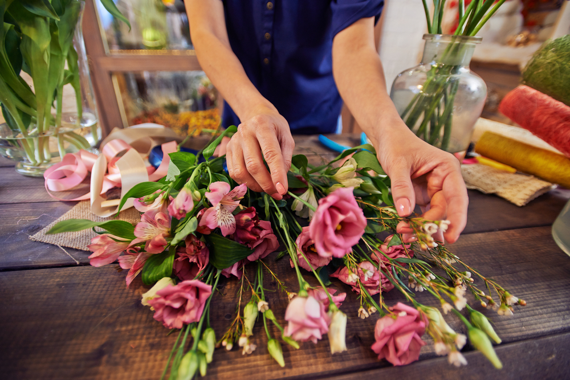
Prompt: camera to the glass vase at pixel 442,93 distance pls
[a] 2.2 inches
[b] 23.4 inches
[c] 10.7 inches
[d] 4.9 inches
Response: b

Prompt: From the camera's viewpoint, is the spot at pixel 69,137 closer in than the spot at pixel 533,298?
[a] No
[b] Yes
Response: a

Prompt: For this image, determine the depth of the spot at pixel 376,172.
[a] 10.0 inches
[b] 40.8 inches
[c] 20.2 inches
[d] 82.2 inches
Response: c

